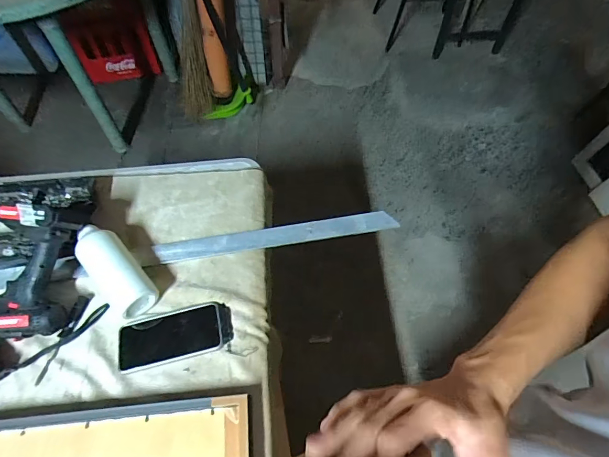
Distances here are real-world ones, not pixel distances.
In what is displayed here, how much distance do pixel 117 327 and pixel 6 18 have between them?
4.253 ft

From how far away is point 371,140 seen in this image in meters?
1.748

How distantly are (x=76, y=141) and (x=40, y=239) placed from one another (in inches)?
55.52

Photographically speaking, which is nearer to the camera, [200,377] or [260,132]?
[200,377]

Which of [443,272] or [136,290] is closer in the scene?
[136,290]

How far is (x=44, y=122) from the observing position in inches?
70.91

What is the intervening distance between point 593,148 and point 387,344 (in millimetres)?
1163

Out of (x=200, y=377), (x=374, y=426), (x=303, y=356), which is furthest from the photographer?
(x=303, y=356)

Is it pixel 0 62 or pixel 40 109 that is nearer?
pixel 40 109

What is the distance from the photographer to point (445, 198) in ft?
5.192

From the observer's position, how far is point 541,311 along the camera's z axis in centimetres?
33.9

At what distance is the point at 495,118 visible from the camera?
5.852 ft

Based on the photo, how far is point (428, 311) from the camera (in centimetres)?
134.7

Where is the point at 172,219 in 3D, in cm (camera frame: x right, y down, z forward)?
(-24.8, -1.6, 72.1)

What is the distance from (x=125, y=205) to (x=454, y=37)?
1.948 metres

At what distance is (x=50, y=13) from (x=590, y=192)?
6.686 feet

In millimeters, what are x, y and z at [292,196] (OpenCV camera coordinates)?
(-59, -155, 1854)

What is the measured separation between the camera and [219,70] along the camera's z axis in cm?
176.0

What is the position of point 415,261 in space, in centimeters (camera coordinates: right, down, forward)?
(41.1, 12.3, 141.8)

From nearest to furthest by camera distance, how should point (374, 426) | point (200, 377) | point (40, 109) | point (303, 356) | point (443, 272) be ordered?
1. point (374, 426)
2. point (200, 377)
3. point (303, 356)
4. point (443, 272)
5. point (40, 109)

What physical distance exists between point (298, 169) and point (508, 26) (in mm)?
1400

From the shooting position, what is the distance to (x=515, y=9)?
2.008m

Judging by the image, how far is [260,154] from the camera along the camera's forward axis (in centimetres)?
176.7
